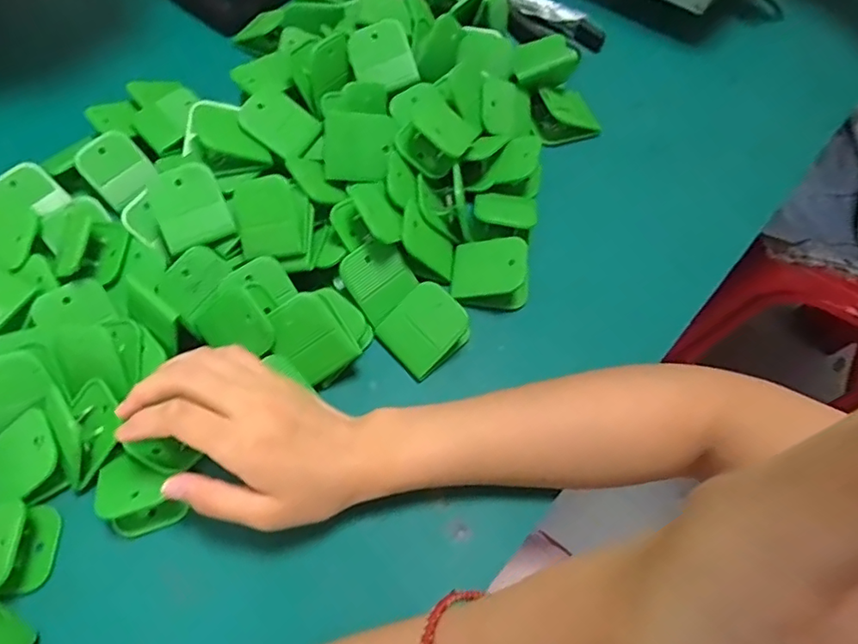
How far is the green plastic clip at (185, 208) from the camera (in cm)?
38.7
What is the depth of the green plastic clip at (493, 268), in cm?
40.0
